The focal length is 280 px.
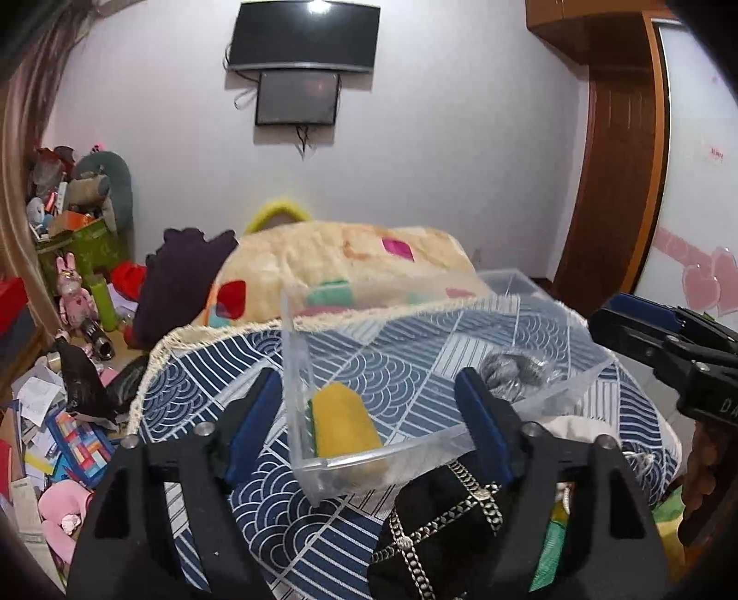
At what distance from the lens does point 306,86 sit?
104.4cm

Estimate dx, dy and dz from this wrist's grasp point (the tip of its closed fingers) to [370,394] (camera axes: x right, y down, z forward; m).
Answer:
(0.001, 0.048, 0.103)

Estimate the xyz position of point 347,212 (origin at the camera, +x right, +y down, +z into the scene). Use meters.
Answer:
(-0.124, -0.477, 1.506)

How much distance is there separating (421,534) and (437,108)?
5.653ft

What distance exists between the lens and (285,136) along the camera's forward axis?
47.75 inches

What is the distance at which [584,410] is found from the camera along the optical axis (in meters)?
0.207

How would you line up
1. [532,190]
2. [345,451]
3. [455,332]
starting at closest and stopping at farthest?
[345,451]
[455,332]
[532,190]

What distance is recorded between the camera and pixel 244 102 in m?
1.059

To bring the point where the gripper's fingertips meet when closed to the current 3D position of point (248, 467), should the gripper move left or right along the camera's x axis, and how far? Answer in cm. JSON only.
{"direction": "left", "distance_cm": 3.7}

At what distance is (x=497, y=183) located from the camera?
63.94 inches

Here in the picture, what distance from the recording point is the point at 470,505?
106 millimetres

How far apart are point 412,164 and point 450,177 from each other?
26.0cm

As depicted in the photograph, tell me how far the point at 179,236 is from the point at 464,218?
5.198ft

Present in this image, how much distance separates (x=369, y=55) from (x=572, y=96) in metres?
1.673

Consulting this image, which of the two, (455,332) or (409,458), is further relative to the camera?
(455,332)

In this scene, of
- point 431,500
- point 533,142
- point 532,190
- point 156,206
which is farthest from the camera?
point 532,190

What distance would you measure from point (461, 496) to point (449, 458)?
37 mm

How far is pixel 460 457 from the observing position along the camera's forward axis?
15.4 centimetres

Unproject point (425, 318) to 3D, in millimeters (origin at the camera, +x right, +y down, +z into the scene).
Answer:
(66, 23, 328)

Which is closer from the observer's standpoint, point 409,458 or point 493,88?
point 409,458

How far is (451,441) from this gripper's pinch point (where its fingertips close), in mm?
59

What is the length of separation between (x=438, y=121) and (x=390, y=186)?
1.606ft

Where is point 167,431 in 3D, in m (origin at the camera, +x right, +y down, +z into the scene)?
(-0.173, 0.114, 0.178)

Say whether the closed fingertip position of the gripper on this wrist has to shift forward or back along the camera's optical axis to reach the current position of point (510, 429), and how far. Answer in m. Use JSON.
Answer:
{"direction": "back", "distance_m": 0.060}

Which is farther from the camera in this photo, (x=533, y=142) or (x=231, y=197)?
(x=533, y=142)

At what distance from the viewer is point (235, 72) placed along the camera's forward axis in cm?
95.4

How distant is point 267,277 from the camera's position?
1.945 ft
